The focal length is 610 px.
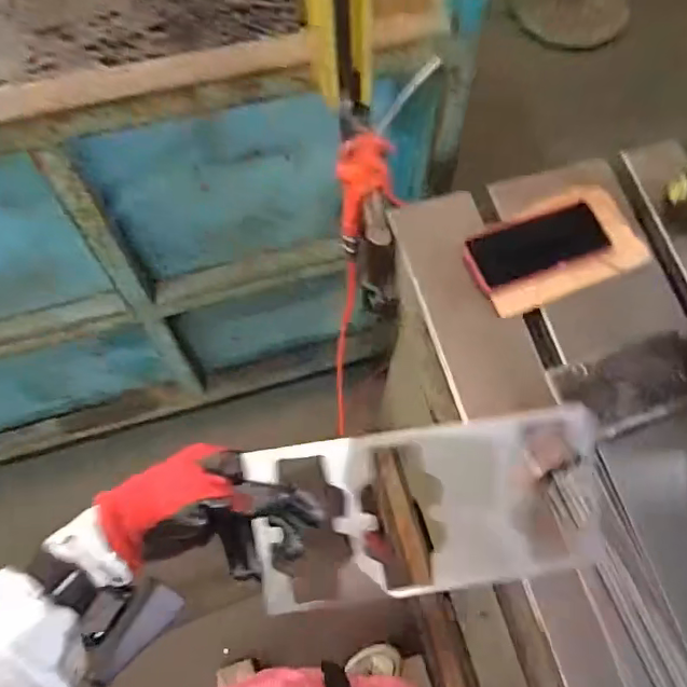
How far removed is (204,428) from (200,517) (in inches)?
50.53

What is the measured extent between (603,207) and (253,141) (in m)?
0.57

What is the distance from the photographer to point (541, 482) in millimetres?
598

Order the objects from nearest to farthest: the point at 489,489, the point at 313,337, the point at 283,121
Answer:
the point at 489,489 < the point at 283,121 < the point at 313,337

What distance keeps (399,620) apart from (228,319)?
83.0cm

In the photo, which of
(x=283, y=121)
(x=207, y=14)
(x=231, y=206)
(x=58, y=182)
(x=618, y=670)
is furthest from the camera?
(x=207, y=14)

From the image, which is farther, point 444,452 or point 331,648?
point 331,648

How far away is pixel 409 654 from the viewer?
121.0 centimetres

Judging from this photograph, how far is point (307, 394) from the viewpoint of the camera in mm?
1666

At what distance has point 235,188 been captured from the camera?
1.14 meters

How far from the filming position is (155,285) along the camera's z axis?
1205 mm

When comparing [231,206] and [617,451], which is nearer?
[617,451]

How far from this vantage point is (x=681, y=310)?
69.3 cm

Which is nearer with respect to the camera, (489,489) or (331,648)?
(489,489)

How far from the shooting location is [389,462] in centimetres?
43.1

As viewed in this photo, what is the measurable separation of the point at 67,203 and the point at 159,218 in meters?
0.18

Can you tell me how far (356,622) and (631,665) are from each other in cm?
85.3

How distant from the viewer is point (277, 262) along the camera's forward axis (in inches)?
49.76

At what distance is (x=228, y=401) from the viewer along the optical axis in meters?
1.65

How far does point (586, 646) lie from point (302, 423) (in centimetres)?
121.0

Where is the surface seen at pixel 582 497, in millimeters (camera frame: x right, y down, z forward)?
(227, 147, 544)

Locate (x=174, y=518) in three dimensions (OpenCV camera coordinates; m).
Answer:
(-0.113, 0.120, 0.401)

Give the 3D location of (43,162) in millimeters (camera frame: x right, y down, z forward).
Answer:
(-396, -227, 902)
